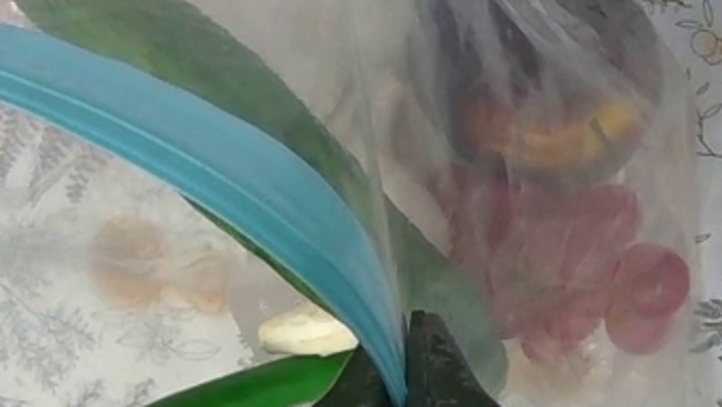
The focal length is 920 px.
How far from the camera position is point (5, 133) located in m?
0.42

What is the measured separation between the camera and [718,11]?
0.31 metres

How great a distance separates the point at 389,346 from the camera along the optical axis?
114 millimetres

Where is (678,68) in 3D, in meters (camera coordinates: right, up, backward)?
(0.113, 0.048, -0.318)

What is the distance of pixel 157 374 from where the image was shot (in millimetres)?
405

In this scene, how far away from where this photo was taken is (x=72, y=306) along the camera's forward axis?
1.368ft

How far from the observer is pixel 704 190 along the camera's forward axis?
320 mm

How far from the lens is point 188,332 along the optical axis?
0.40 m

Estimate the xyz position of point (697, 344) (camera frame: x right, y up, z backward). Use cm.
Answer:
(12.3, -5.2, -32.4)

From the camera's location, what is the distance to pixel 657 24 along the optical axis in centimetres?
32.1

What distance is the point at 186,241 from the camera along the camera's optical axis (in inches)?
15.53

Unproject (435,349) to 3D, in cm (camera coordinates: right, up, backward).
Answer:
(1.0, -1.9, -12.1)
